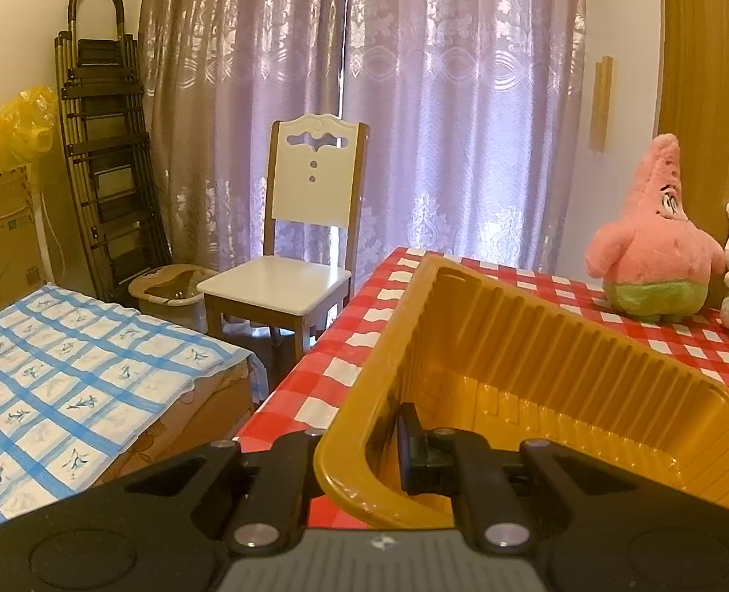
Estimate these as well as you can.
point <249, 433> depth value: 0.9 feet
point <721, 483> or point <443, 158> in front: Point <721, 483>
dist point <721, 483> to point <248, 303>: 4.1 feet
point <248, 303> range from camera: 4.2 feet
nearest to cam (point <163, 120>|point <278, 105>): Point <278, 105>
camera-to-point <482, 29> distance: 4.0 feet
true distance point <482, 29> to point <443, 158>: 1.6 feet
